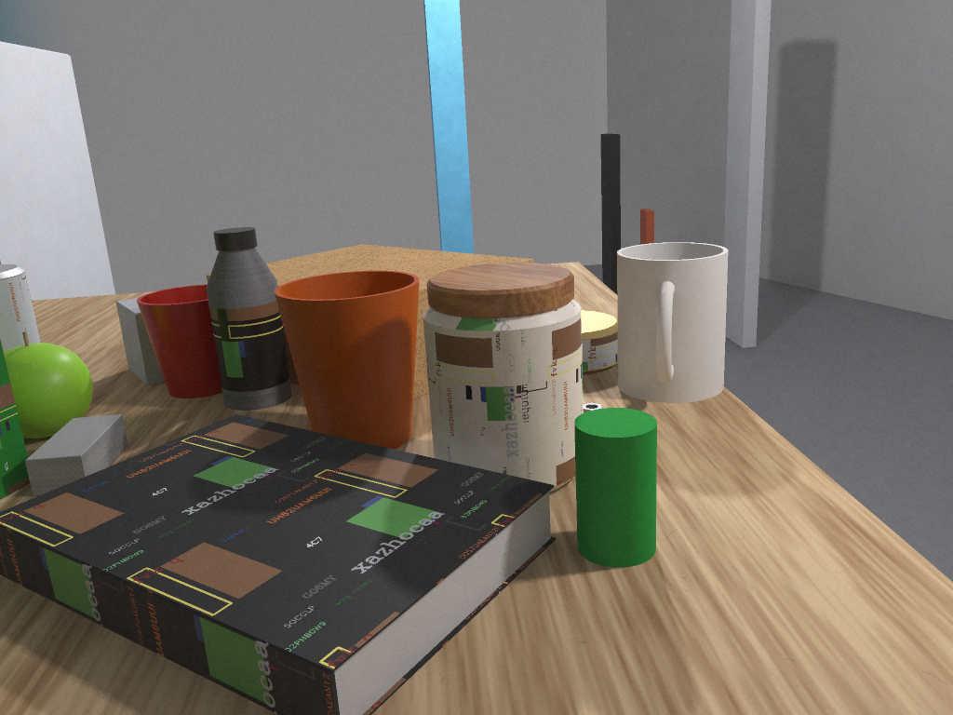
Measured from the camera, the closer of the cup @ x=182, y=340 and the cylinder @ x=616, y=486 is the cylinder.
The camera sees the jar @ x=505, y=369 at a depth of 415 millimeters.
Measured from the camera, the block @ x=76, y=451 is 483 millimeters away.
Looking through the camera, pixel x=710, y=213 is about 4797 millimeters away.
